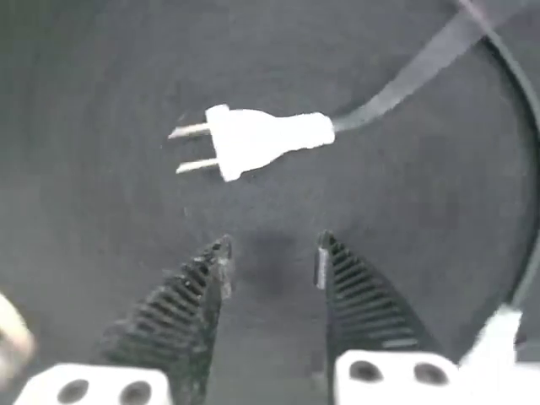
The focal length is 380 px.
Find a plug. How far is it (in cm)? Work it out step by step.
Position in the image: (250, 138)
Opposite edges: (240, 110), (261, 166)
Size in pixels = sqrt((261 - 240)**2 + (166 - 110)**2) = 60 px
Physical size ~ 2.2 cm
Depth = focal length * physical size / size in pixels = 380 * 2.2 / 60 = 13.9 cm
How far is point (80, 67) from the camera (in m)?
0.127
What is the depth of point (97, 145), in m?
0.139
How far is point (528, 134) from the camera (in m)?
0.142
